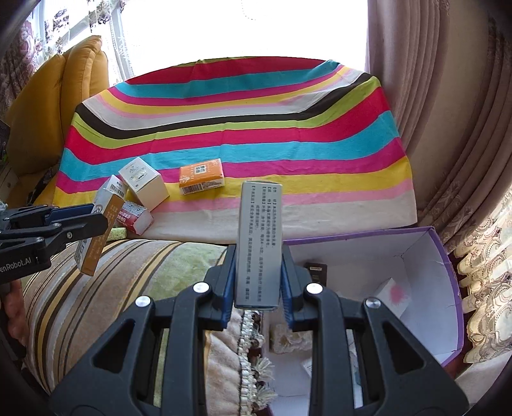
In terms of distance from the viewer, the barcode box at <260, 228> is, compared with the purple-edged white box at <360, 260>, closer.
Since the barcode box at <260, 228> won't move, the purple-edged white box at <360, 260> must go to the left in the image to meet it.
